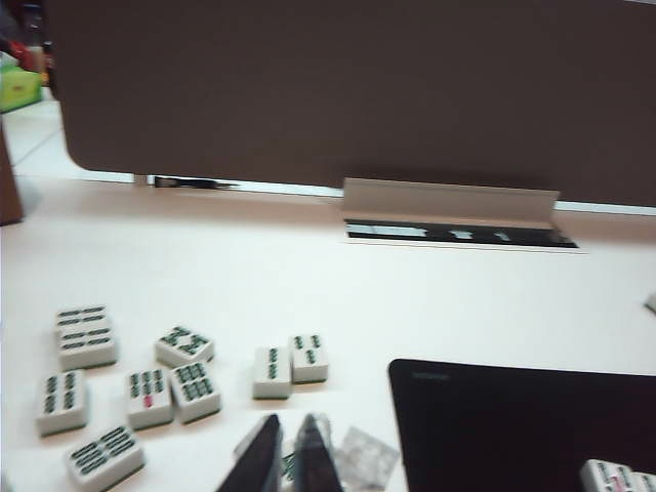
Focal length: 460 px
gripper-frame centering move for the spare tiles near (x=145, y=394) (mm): 146 left, then 205 down
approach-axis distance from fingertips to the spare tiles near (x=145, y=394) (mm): 204
